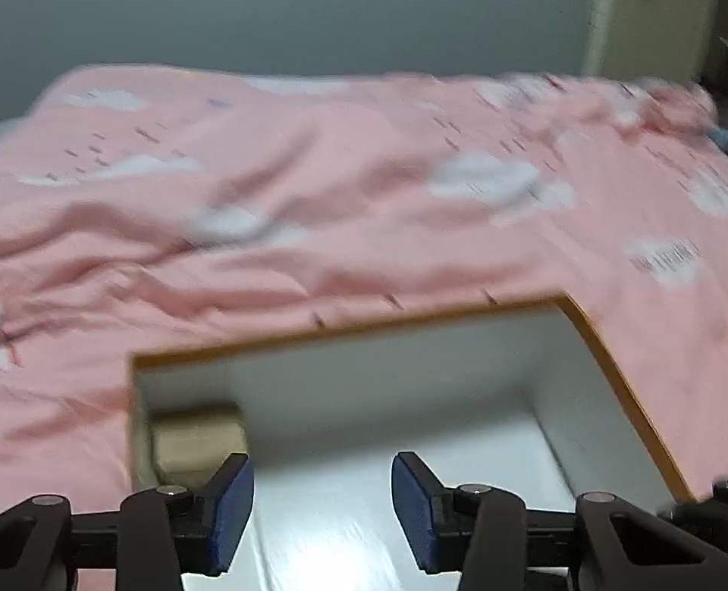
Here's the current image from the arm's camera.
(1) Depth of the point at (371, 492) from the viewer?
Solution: About 15.0 inches from the camera.
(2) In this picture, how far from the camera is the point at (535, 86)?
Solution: Maybe 46.0 inches.
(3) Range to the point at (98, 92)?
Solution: It's roughly 37.0 inches from the lens.
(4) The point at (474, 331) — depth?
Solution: I'd estimate 15.0 inches.
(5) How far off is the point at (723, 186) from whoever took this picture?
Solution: The camera is 35.7 inches from the point at (723, 186).
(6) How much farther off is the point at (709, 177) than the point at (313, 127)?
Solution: by 9.8 inches
